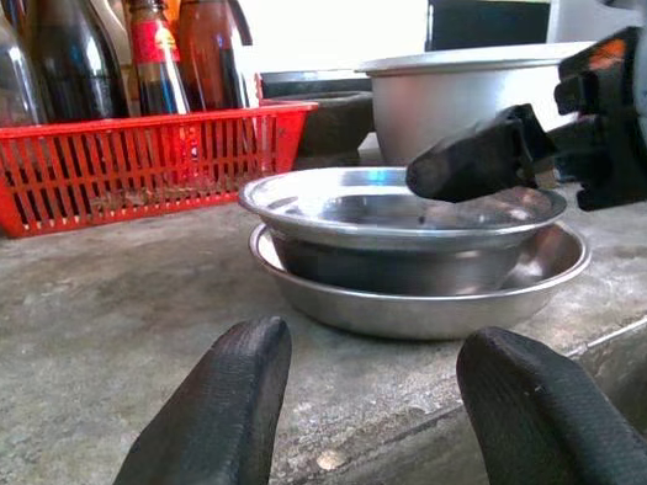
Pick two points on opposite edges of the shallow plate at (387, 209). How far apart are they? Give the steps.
True size ≈ 13.3 cm
Opposite edges: (241, 203), (559, 216)
Size in the image = sqrt((559 - 241)^2 + (216 - 203)^2) = 318 px
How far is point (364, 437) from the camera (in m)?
0.162
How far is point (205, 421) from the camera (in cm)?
6.4
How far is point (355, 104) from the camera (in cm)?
54.9
